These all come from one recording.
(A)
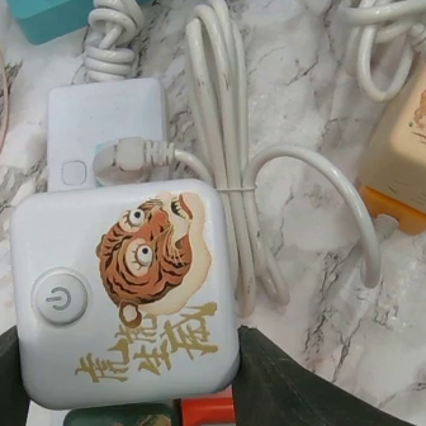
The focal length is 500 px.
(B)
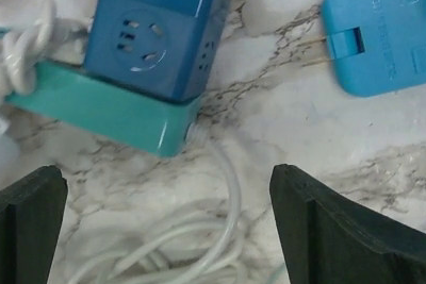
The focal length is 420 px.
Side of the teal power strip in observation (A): left.
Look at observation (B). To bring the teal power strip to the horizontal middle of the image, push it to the right.
